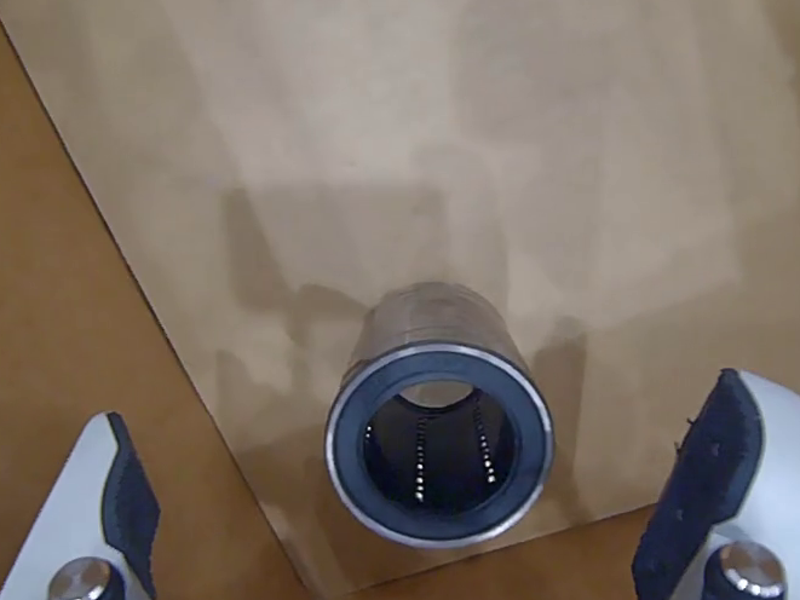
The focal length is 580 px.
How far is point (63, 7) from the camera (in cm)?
15.3
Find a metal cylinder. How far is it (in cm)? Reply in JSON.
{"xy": [438, 444], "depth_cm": 16.4}
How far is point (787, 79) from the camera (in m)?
0.161
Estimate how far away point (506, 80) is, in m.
0.161
